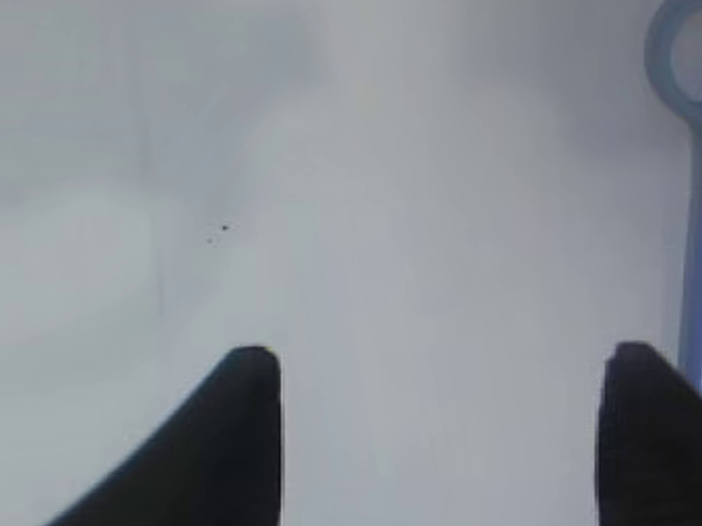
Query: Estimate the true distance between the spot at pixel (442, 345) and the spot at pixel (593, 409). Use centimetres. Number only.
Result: 4.3
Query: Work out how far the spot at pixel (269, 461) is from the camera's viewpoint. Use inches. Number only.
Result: 4.5
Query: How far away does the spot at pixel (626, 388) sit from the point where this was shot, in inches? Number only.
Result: 4.2
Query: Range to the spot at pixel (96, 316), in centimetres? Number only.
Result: 25.0
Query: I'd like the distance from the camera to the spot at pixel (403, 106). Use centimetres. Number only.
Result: 24.9
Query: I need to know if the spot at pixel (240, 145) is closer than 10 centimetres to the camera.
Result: No
